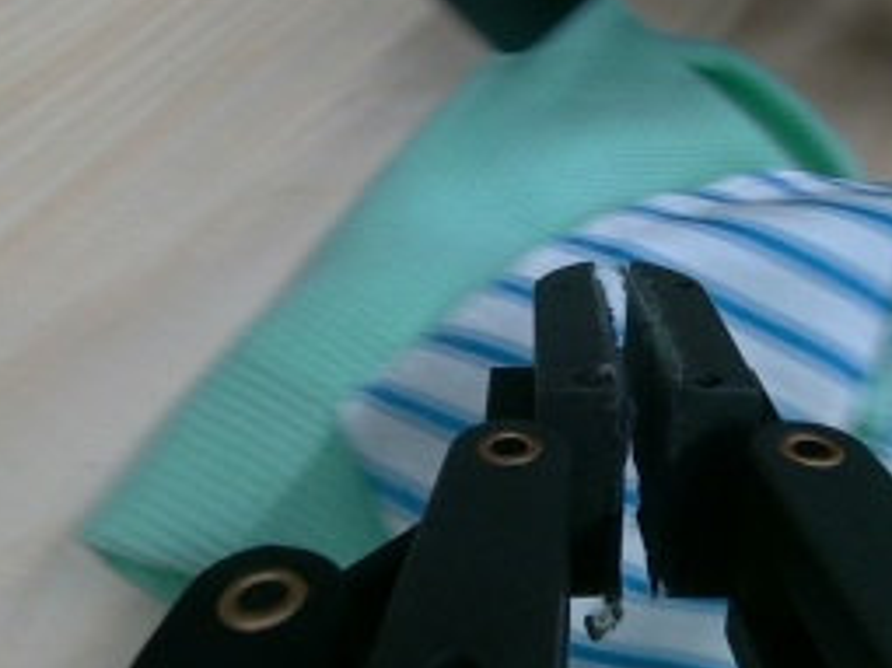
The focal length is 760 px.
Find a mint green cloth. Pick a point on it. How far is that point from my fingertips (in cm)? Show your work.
Where the fingertips would meet: pixel (610, 330), depth ≈ 11.4 cm
Mint green cloth: pixel (624, 113), depth ≈ 19.0 cm
Ahead = object depth − fingertip depth = 19.0 − 11.4 = 7.6 cm
Right of the fingertips ≈ 1.0 cm
Down from the fingertips ≈ -4.9 cm
Total distance = √(ahead² + right² + down²) = √(7.6² + 1.0² + (-4.9)²) = 9.1 cm
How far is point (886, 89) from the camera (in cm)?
23.5
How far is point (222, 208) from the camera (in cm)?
17.2
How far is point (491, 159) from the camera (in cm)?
18.1
